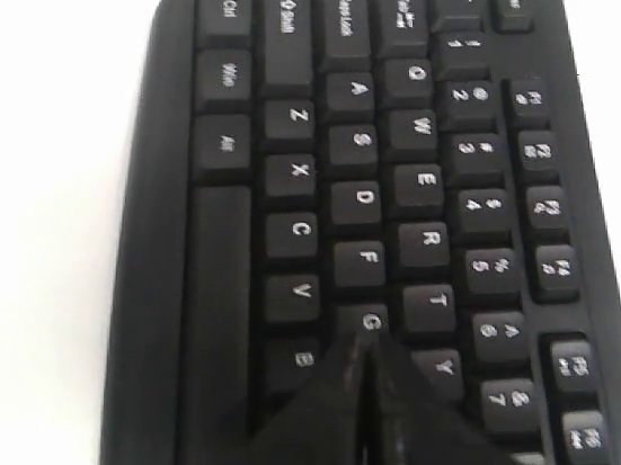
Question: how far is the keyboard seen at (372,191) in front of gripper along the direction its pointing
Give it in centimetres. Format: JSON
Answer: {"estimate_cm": 5.8}

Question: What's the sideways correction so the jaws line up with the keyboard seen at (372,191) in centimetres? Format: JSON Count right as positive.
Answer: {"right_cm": 0.3}

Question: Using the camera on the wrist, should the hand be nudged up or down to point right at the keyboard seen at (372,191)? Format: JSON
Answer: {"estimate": "up"}

